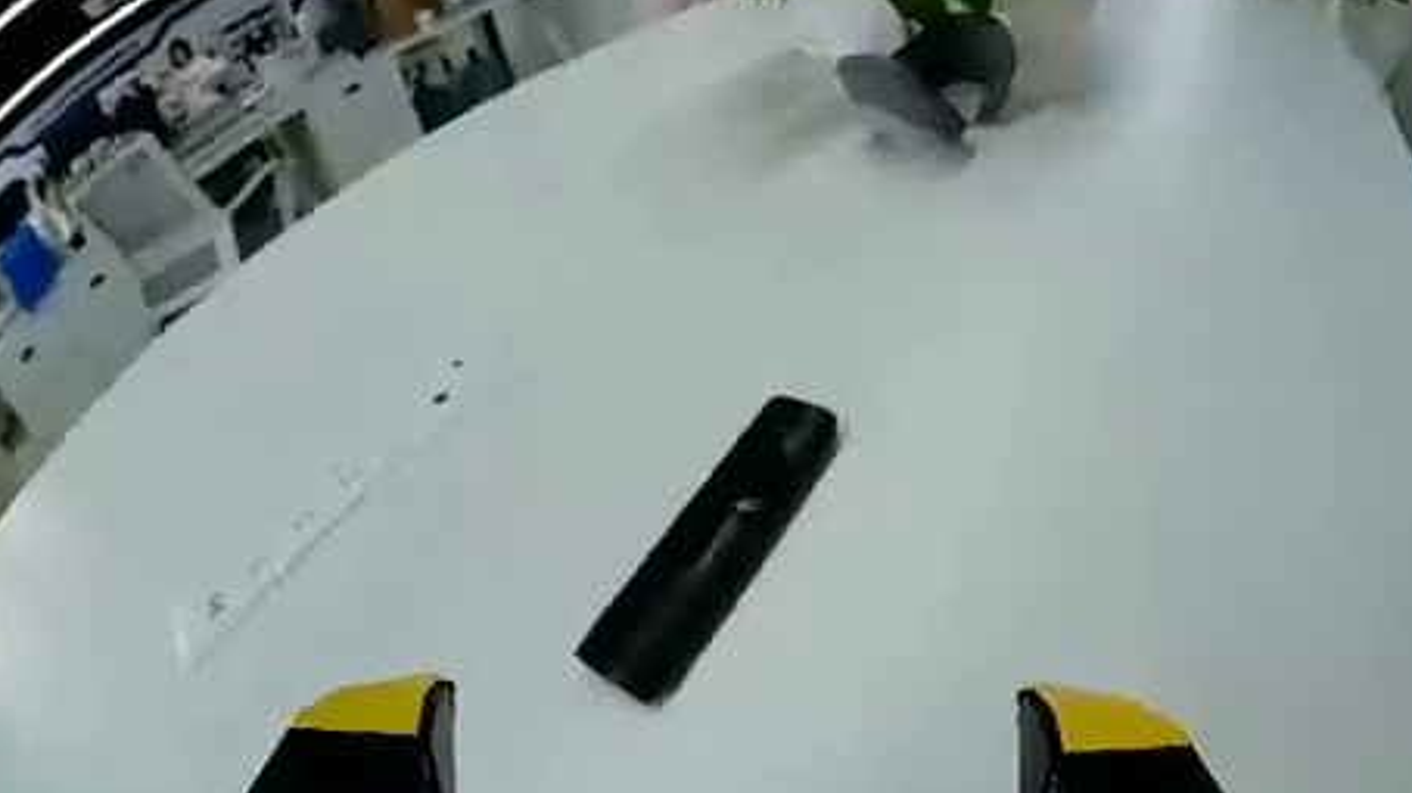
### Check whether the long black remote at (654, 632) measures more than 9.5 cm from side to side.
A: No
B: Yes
A

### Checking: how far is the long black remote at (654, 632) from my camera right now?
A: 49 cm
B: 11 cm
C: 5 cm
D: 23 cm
D

